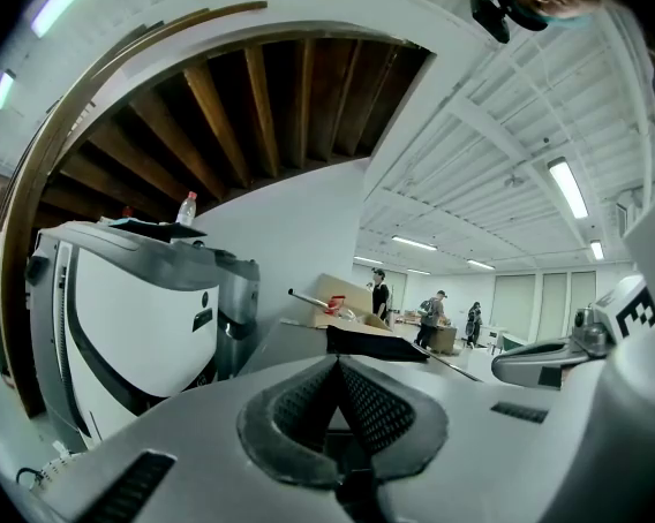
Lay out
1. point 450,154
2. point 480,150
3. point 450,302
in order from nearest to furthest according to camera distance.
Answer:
point 480,150
point 450,154
point 450,302

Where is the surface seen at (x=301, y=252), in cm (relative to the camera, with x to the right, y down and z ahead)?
(-24.4, -8.2, 162.7)

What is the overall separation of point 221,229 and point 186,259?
1.261 meters

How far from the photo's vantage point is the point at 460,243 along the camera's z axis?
11.682 ft

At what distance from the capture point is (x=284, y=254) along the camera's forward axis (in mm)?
1593

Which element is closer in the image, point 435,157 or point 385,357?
point 385,357

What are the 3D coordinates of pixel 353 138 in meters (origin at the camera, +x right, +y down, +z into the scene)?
(0.232, -1.157, 1.444)

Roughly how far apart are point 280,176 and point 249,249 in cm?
74.9

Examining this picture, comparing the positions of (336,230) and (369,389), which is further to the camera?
(336,230)

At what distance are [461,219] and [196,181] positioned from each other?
3.793 m

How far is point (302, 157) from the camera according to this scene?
142.0cm

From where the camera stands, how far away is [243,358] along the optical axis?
3.215 ft

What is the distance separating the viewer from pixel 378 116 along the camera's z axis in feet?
4.196

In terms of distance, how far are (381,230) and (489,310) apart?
4.168 meters

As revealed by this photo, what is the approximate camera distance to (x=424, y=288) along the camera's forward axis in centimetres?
524.7

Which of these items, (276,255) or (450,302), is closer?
(276,255)

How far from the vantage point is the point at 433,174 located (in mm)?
1875

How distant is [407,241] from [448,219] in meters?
1.084

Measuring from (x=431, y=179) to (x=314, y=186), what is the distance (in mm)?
1561

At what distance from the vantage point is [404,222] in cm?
331.2

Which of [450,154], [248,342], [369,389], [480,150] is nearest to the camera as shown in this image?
[369,389]

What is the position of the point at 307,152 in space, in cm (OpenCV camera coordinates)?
(-20.1, -105.7, 154.3)

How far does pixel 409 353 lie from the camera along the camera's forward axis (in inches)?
20.15
